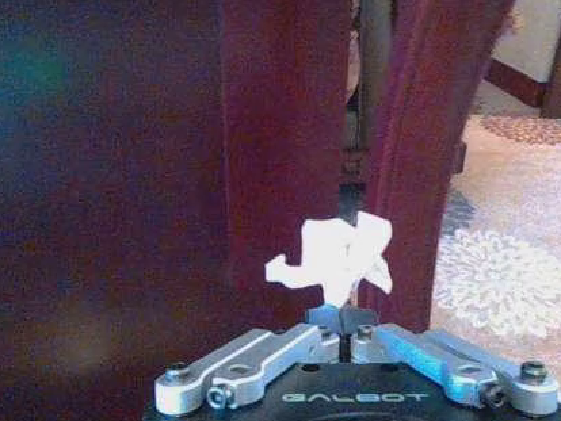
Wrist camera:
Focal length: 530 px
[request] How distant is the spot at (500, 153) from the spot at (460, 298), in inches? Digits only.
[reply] 27.8
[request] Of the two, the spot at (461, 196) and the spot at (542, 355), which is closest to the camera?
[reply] spot at (542, 355)
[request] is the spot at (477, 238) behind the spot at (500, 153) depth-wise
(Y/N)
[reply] N.
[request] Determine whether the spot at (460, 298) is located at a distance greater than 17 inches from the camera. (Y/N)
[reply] Y.
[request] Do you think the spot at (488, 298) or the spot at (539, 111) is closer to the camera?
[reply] spot at (488, 298)
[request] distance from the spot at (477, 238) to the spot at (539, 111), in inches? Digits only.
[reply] 35.2
